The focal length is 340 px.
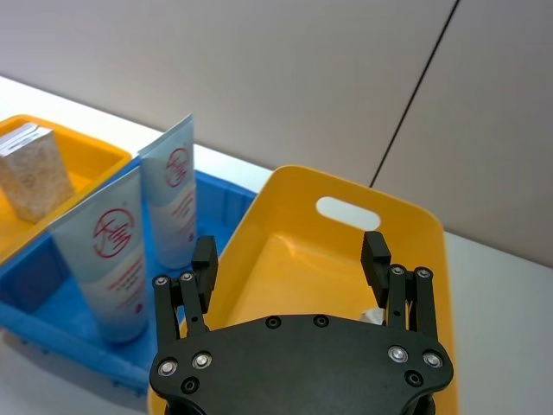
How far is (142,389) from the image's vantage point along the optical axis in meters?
0.248

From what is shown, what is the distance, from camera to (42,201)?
400mm

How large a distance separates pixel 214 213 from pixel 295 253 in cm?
12.1

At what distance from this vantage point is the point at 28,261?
306 millimetres

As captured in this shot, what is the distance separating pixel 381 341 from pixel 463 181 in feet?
1.473

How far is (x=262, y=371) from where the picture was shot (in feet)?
0.332

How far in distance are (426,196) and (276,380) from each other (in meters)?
0.491

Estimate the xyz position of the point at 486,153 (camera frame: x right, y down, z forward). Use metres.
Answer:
(0.274, -0.069, 0.442)

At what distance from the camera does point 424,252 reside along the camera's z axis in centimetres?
38.5

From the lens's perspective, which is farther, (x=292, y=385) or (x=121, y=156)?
(x=121, y=156)

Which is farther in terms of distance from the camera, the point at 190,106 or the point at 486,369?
the point at 190,106

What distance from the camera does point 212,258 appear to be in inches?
6.43

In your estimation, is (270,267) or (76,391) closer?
(76,391)

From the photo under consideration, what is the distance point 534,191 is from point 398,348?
1.565 feet

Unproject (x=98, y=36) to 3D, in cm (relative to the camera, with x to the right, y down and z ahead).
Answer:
(-27.5, -26.0, 51.5)

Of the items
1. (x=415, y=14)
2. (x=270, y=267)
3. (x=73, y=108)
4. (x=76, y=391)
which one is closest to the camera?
(x=76, y=391)

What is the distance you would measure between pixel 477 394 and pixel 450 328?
0.473 ft

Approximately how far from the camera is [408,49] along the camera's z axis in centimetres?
38.2

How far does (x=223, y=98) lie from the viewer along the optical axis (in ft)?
1.702

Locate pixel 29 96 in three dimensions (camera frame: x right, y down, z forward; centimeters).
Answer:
(-45.1, -20.0, 61.1)

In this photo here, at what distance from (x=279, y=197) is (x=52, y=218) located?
24.5 centimetres

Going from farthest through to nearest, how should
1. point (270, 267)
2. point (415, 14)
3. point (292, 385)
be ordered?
1. point (270, 267)
2. point (415, 14)
3. point (292, 385)

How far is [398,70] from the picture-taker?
402 mm
